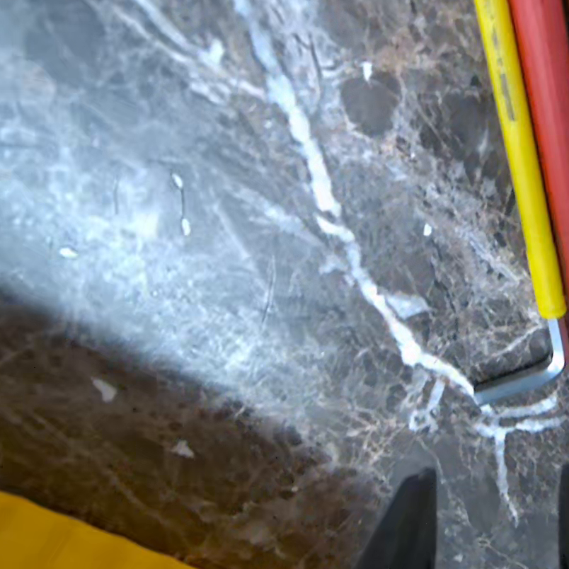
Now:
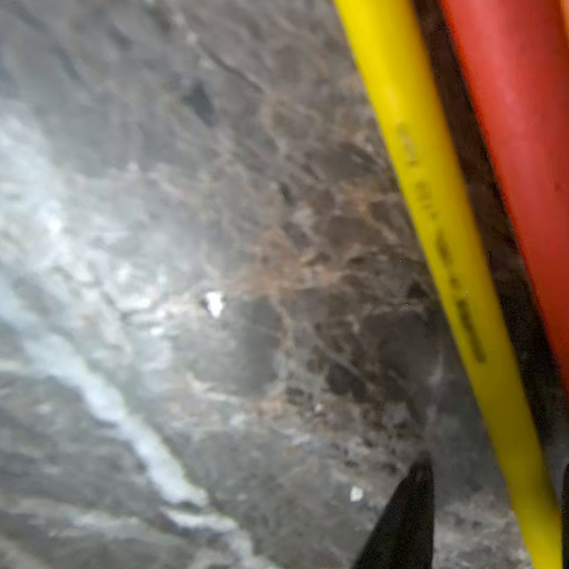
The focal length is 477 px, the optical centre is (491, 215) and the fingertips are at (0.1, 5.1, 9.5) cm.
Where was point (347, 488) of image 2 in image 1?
[422, 224]
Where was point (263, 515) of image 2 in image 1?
[370, 234]
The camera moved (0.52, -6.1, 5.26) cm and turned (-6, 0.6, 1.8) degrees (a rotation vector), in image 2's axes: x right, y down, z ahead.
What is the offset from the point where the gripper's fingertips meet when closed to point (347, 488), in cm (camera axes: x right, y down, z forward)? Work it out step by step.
Same point in image 1: (422, 224)
Lens distortion: small
With the camera's turn undone = (422, 224) rotated by (6, -0.6, -1.8) degrees = (416, 176)
Shift in y = 176 - 488 = -312 px
Pixels from centre = 176 - 215 = -39 px
Depth = (focal length * move down - pixels from centre * move ahead) / shift = (477 * (-6.1) - (-39) * 5.26) / (-312) = (-2909.7 - (-205.14)) / (-312) = -2704.56 / (-312) = 8.7 cm
Right of the camera ~ -2.6 cm
Down from the camera ~ 4.6 cm
From the fingertips = (right, down, depth) - fingertips = (-2.6, 4.6, 8.7) - (0.1, 5.1, 9.5) = (-2.7, -0.5, -0.8) cm
Between the fingers? maybe
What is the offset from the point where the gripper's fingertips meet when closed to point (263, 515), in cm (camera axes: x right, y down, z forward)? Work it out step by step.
Same point in image 1: (370, 234)
Lens distortion: small
With the camera's turn undone = (370, 234) rotated by (6, -0.6, -1.8) degrees = (364, 188)
Shift in y = 188 - 515 = -327 px
Pixels from centre = 188 - 215 = -27 px
Depth = (focal length * move down - pixels from centre * move ahead) / shift = (477 * (-6.1) - (-27) * 5.26) / (-327) = (-2909.7 - (-142.02)) / (-327) = -2767.68 / (-327) = 8.5 cm
Right of the camera ~ -4.1 cm
Down from the camera ~ 5.0 cm
From the fingertips = (right, down, depth) - fingertips = (-4.1, 5.0, 8.5) - (0.1, 5.1, 9.5) = (-4.2, -0.1, -1.0) cm
Between the fingers? maybe
